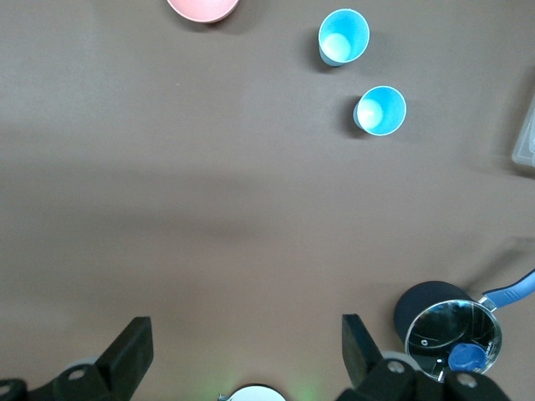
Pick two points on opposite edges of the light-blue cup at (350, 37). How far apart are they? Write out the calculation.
True size ≈ 8.4 cm
Endpoints: (318, 37), (369, 37)
Size in the image = 369 - 318 = 51 px
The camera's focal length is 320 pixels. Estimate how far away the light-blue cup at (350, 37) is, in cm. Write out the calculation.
Distance from the camera = focal length × true size / size in the image = 320 × 8.4 / 51 = 52.7 cm
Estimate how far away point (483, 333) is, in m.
0.584
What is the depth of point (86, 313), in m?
0.706
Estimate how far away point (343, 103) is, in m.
0.593
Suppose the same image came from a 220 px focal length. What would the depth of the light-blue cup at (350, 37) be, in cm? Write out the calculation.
Distance from the camera = focal length × true size / size in the image = 220 × 8.4 / 51 = 36.2 cm
